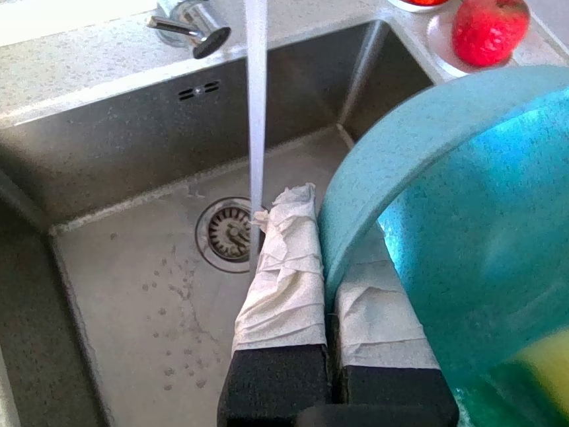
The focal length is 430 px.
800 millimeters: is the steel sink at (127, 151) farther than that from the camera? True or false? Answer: false
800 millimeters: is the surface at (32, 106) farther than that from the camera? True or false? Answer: false
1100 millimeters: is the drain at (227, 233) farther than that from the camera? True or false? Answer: false
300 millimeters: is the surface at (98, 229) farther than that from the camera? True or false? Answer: true
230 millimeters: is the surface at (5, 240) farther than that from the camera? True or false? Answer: true
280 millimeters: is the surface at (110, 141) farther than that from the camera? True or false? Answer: true
